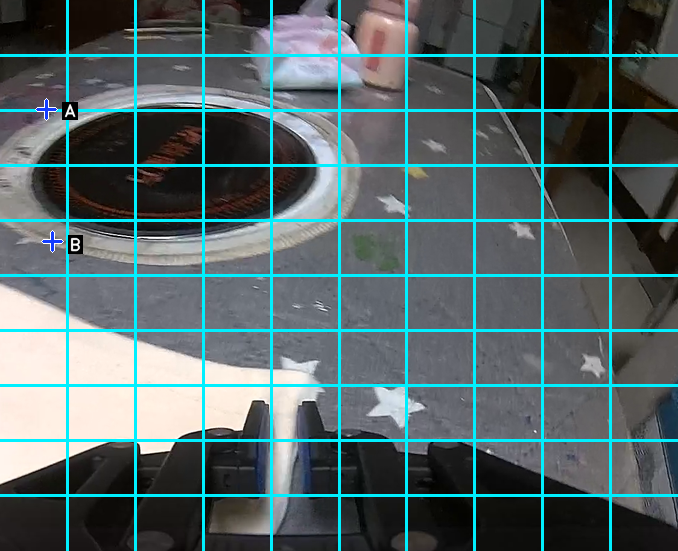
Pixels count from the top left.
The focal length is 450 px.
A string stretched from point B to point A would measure 25.2 centimeters.
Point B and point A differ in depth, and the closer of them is point B.
